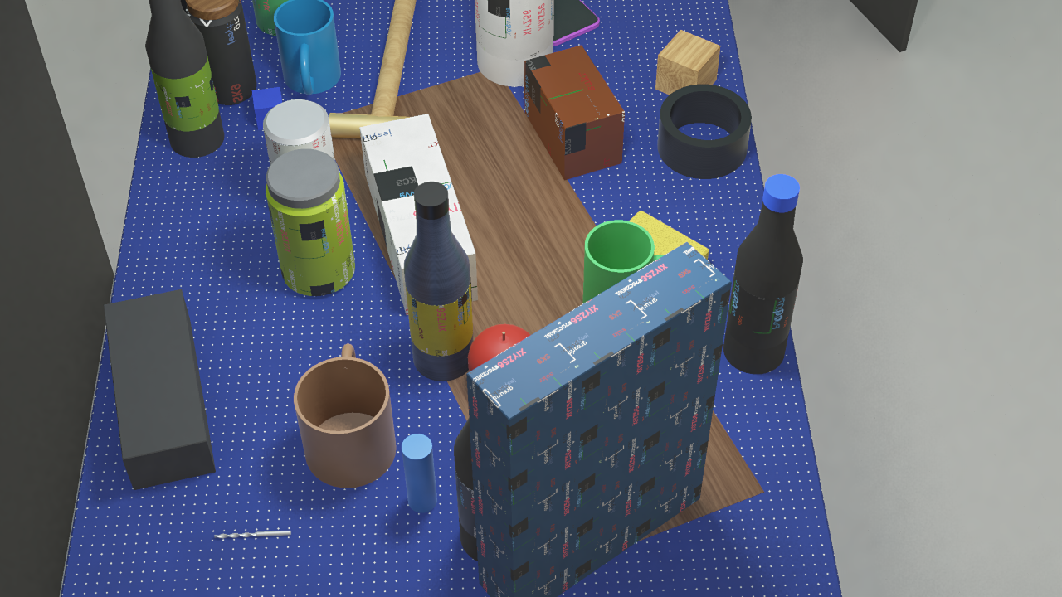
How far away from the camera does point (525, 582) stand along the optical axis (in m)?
1.29

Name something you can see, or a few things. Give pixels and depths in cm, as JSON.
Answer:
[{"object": "box", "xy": [573, 112], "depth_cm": 162.4}, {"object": "block", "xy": [686, 63], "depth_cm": 171.2}]

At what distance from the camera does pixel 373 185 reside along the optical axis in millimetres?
1599

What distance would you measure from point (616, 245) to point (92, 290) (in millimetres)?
1096

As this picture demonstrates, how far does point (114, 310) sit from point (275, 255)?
18.5cm

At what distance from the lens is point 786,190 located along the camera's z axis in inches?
52.75

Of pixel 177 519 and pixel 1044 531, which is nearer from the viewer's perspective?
pixel 177 519

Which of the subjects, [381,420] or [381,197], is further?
[381,197]

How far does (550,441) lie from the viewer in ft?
3.79

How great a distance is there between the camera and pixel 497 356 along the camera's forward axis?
1129 millimetres

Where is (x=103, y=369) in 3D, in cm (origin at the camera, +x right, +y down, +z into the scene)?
(-41.6, 6.9, 150.9)

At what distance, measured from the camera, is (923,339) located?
2.38 metres

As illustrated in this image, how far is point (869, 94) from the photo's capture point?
8.954 ft

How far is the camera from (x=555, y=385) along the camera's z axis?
3.650ft

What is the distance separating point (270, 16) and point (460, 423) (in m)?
0.60

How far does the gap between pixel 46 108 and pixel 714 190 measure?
987 mm

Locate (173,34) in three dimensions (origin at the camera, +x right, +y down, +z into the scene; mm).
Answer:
(-363, -268, 1573)

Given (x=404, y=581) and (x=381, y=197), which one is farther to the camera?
(x=381, y=197)
